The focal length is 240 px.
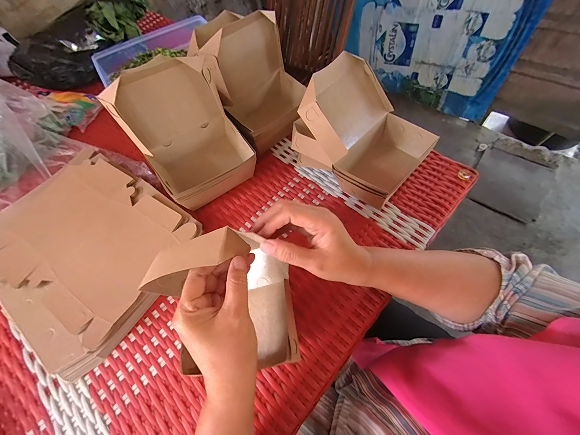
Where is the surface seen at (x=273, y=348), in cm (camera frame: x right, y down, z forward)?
(-1.9, 15.4, 28.7)

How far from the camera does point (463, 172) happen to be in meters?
0.410

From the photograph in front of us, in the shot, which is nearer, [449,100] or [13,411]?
[13,411]

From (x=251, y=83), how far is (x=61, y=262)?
416 mm

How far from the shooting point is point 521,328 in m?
0.260

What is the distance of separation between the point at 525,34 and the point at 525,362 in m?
1.493

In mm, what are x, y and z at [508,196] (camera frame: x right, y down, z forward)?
(1108, -108, 1236)

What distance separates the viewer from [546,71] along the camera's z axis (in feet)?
3.828

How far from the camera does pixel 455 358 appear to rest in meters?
0.260

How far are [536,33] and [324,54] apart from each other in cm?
96.9

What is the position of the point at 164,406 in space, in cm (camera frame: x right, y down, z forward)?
(-15.0, 22.6, 29.2)

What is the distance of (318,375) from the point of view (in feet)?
0.960

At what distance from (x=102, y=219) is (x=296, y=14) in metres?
1.092

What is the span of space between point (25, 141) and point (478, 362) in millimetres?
782

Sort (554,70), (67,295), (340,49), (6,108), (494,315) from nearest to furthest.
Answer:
1. (494,315)
2. (67,295)
3. (6,108)
4. (340,49)
5. (554,70)

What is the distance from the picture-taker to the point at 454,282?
0.294m

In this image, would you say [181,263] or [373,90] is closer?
[181,263]

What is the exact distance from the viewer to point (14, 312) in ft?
1.112

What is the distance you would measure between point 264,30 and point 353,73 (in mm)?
159

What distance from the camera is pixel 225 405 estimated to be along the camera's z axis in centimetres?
20.2

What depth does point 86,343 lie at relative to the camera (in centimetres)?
30.5

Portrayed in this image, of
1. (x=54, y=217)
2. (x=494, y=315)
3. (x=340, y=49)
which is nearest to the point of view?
(x=494, y=315)

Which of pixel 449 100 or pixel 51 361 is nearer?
pixel 51 361
